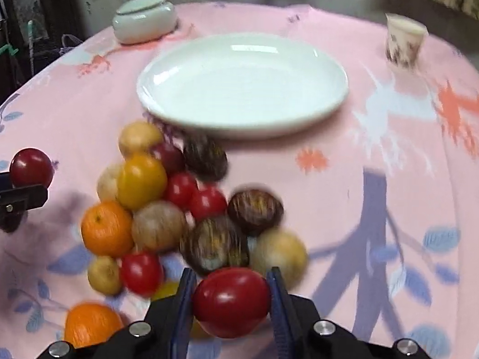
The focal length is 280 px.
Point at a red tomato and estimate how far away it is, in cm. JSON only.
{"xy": [230, 301], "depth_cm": 9.9}
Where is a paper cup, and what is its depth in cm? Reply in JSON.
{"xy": [407, 34], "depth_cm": 30.9}
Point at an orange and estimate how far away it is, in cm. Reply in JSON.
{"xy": [91, 324], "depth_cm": 13.8}
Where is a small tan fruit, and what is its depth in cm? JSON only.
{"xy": [104, 274], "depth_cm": 17.6}
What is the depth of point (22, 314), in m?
0.174
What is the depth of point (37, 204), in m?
0.179
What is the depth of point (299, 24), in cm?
46.5
